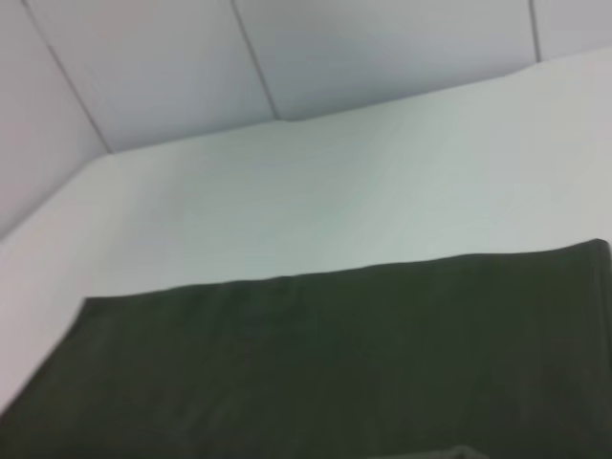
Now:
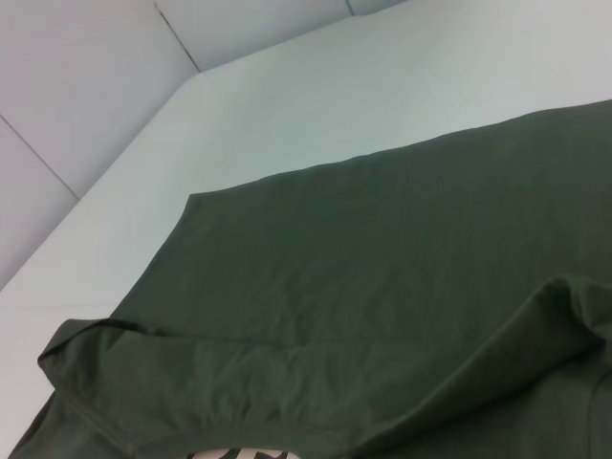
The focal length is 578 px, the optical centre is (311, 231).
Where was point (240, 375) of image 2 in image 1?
out of view
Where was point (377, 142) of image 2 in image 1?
[303, 261]
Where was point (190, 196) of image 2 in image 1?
[85, 299]
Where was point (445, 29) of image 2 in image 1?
[372, 148]
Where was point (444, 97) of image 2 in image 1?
[373, 221]
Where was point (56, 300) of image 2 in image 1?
out of view
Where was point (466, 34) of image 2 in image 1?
[393, 158]
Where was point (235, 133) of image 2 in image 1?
[145, 228]
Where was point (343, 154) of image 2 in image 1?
[266, 270]
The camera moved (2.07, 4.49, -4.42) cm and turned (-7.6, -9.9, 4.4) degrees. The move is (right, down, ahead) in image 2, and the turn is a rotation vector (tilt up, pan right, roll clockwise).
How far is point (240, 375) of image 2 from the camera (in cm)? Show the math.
In image 1: out of view, so can't triangulate
Estimated depth ≈ 44.8 cm
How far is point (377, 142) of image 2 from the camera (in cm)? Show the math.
In image 1: (303, 261)
Lens distortion: small
With the camera's turn undone = (303, 261) rotated by (7.6, 9.9, -4.4) degrees = (403, 181)
Shift in y = 181 − 142 = 39 px
Pixels from centre = 181 − 231 = -50 px
Depth = (focal length × move down − pixels from centre × move ahead) ÷ shift = (578 × 4.49 − (-50) × (-4.42)) ÷ 39 = (2595.22 − 221) ÷ 39 = 2374.22 ÷ 39 = 60.9 cm
